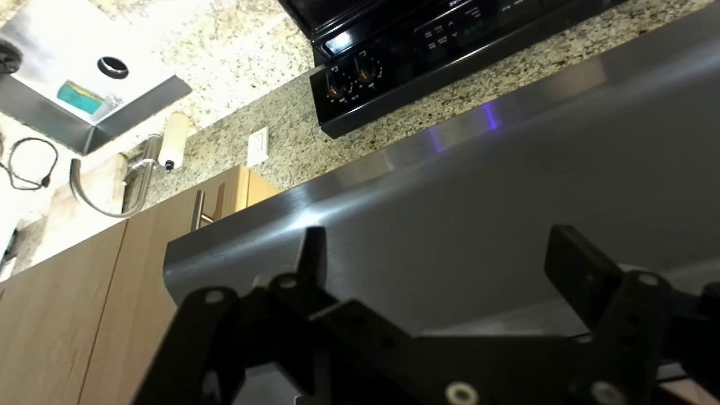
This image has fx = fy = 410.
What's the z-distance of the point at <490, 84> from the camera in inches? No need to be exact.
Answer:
33
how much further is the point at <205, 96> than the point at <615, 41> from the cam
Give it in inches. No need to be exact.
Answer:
19
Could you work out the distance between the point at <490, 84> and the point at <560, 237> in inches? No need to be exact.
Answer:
30
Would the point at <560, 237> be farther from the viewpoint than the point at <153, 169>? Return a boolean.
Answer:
false
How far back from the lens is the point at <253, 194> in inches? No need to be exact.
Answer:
24
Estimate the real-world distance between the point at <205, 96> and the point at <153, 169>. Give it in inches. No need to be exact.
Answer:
12
